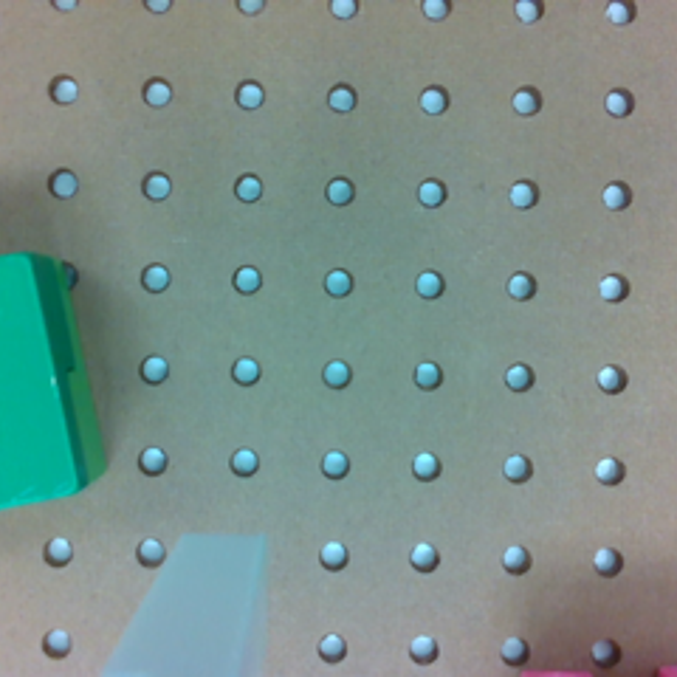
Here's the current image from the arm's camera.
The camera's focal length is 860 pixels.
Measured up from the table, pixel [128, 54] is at 0 centimeters.
